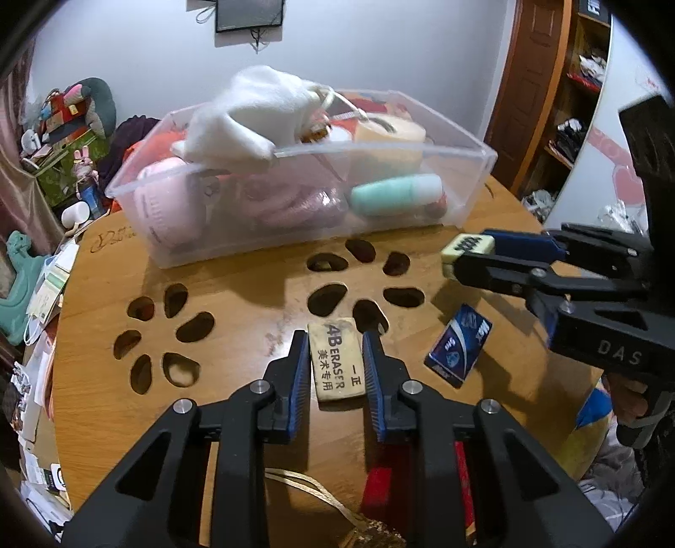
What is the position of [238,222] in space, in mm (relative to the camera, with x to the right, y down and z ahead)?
(-61, -30, 148)

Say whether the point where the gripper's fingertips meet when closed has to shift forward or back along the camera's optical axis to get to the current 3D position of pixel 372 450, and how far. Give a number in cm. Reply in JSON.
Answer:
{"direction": "back", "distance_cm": 2.8}

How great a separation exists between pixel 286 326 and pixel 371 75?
75.77 inches

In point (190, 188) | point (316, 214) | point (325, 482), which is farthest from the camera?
point (316, 214)

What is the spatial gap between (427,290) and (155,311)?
0.180 m

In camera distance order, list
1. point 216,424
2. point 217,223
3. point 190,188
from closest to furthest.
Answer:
point 216,424
point 190,188
point 217,223

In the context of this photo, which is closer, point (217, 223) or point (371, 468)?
point (371, 468)

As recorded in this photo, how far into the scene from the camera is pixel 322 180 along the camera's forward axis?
14.1 cm

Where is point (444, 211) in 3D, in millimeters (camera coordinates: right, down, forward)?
(86, -49, 194)

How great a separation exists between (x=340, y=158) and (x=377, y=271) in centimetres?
7.7

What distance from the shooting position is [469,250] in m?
0.130

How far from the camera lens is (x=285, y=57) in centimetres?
118.2

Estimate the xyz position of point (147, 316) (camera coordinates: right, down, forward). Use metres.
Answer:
(-0.129, 0.030, 0.138)

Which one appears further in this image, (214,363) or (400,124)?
(400,124)

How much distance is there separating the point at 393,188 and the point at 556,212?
144.4 centimetres

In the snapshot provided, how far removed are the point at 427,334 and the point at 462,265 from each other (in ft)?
0.154

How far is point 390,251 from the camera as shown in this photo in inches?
7.24

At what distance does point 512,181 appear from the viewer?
1.772m

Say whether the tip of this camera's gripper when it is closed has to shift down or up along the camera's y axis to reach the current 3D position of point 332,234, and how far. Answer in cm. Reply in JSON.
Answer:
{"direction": "up", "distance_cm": 6.1}

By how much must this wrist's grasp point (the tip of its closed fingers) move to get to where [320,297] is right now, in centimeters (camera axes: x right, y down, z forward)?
(-1.1, -1.9, 3.1)

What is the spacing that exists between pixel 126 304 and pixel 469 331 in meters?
0.226

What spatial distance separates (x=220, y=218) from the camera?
140 mm

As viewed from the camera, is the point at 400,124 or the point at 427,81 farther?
the point at 427,81

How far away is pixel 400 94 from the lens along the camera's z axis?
0.766ft

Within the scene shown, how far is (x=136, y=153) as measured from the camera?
12.4 centimetres

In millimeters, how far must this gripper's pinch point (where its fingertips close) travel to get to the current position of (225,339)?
63

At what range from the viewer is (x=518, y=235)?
0.131m
